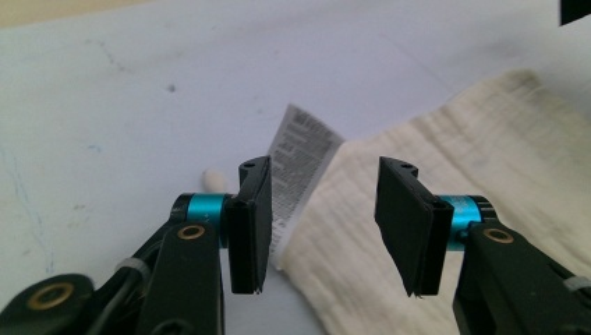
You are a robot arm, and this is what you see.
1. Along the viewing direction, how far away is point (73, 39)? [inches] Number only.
8.0
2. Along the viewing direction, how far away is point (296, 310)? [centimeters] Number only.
14.2
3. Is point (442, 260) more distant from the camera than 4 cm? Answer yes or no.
Yes
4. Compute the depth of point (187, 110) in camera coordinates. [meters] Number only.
0.190
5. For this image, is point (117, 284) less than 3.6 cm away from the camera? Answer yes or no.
No
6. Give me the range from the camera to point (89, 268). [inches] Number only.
5.3
